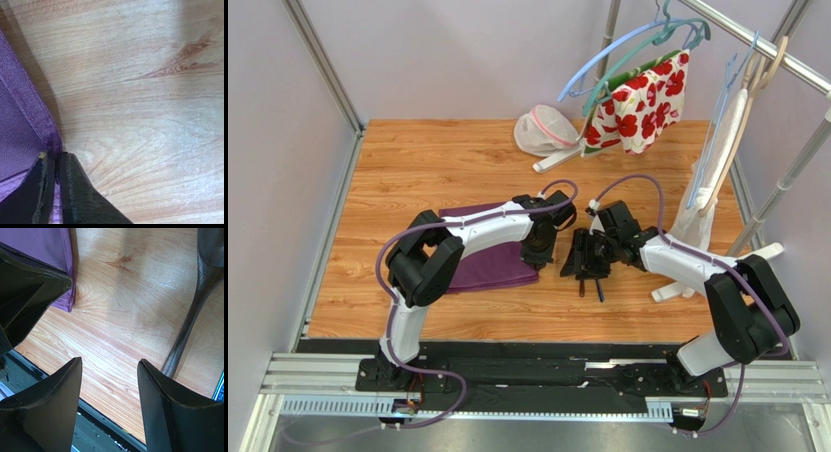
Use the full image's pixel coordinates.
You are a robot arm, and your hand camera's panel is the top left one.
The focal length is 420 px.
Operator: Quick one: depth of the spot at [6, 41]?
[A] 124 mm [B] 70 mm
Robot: A
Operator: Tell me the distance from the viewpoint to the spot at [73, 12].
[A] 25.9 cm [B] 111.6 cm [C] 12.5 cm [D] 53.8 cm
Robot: C
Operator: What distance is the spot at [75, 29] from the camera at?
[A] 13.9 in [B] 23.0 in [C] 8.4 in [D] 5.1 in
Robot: D
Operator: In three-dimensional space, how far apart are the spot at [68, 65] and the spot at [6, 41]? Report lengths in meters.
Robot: 0.022 m.
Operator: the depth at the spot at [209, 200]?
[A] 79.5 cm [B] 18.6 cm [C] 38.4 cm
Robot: B
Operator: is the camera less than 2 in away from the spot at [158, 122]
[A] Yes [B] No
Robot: B
